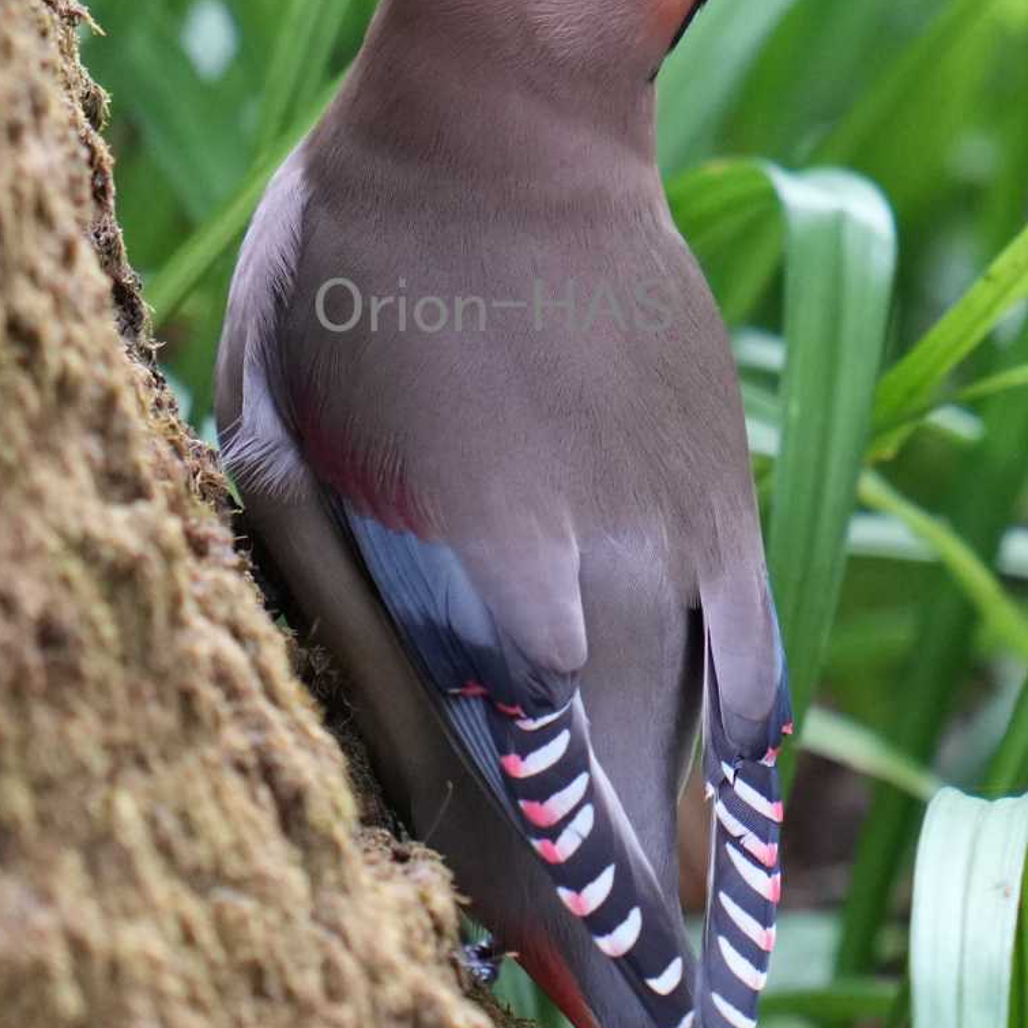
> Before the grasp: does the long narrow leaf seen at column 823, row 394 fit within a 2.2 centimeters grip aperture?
Yes
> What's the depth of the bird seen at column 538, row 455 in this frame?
41.4 centimeters
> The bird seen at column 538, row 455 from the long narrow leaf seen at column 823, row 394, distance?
3.6 centimeters
